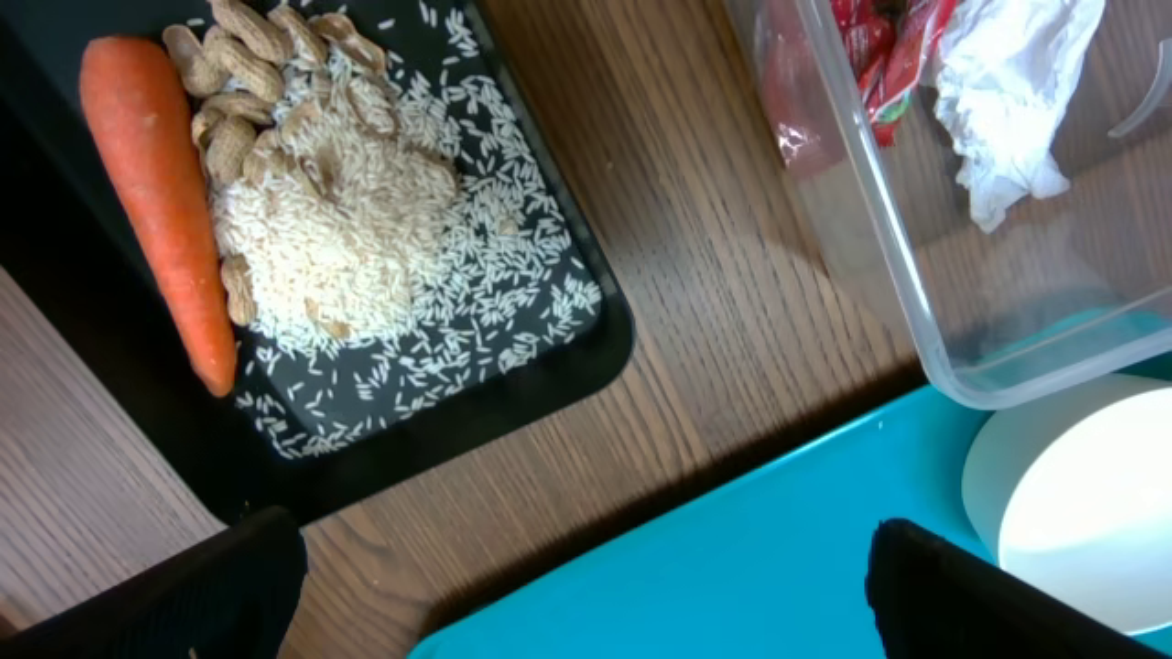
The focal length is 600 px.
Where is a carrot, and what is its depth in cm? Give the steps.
Pixel: (136, 110)
Endpoints: (112, 38), (230, 390)
Apparent size = sqrt((230 - 112)^2 + (390 - 38)^2) = 371 px
Physical size: about 13.3 cm
Depth = focal length * physical size / apparent size = 600 * 13.3 / 371 = 21.5 cm
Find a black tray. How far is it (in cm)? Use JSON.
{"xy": [70, 255], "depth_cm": 22.4}
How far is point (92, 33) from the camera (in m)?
0.214
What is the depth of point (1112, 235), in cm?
25.7
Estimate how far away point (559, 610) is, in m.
0.306
